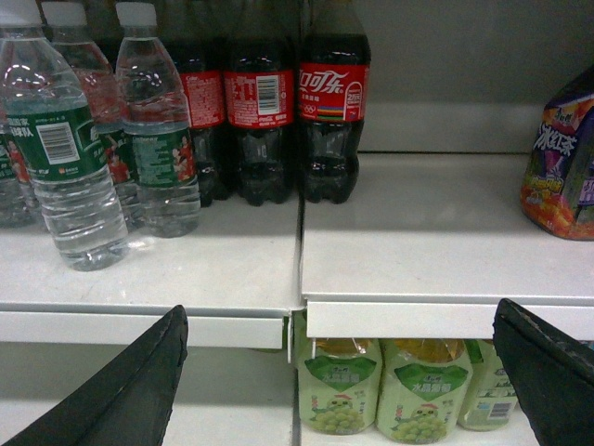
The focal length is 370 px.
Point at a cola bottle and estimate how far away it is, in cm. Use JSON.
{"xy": [335, 50], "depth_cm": 38.0}
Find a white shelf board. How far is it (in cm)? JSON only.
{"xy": [382, 288], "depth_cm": 31.8}
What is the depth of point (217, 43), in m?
0.40
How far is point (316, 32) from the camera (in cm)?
39.6
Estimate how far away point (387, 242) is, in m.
0.39
